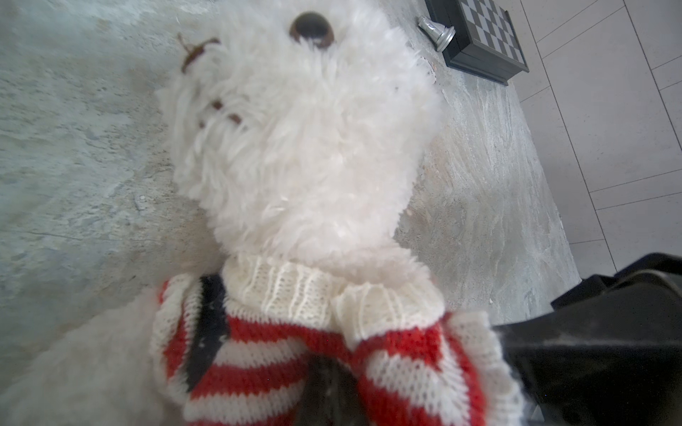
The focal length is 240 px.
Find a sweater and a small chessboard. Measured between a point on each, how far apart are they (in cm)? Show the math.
Sweater: pixel (422, 355), depth ≈ 6.5 cm
Small chessboard: pixel (484, 52), depth ≈ 36.8 cm
Offset in the image plane ≈ 35.7 cm
Depth offset = 36.8 − 6.5 = 30.3 cm
Distance = √(offset in the image plane² + depth offset²) = √(35.7² + 30.3²) = 46.8 cm
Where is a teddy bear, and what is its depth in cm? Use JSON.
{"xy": [302, 105], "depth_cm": 7.7}
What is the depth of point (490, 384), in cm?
6.6
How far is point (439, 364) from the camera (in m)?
0.065
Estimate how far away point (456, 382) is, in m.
0.064
